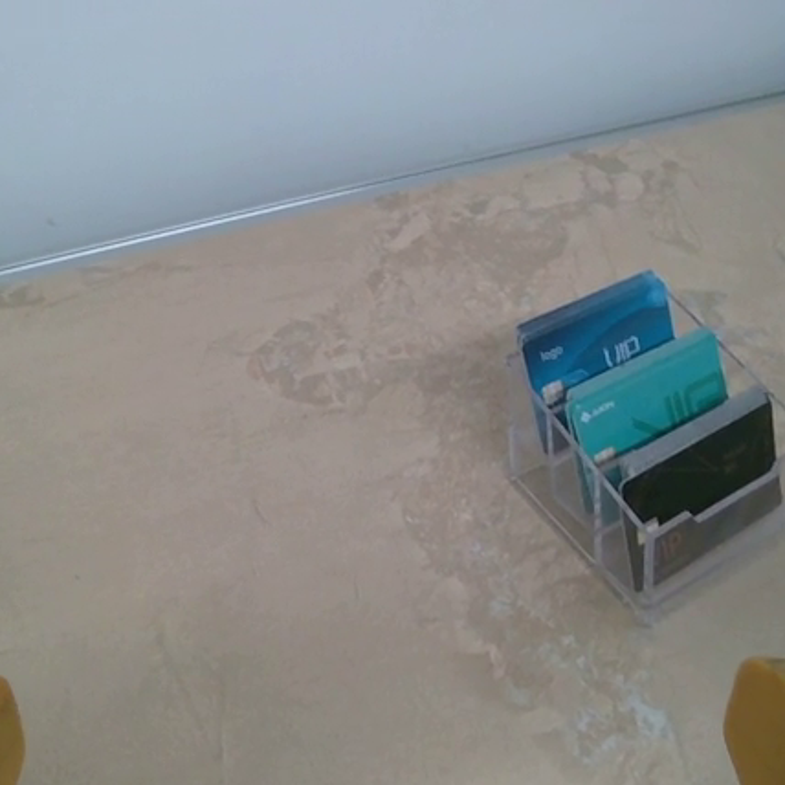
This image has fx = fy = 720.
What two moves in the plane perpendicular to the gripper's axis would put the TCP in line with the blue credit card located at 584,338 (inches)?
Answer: right: 3.9; down: 1.2
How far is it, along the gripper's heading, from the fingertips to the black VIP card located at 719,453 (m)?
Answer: 0.206
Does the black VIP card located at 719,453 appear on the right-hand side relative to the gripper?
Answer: yes
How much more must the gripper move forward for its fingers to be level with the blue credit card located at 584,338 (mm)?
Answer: 245
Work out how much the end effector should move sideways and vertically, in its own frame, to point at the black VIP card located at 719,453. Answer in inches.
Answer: right: 6.1; down: 2.8
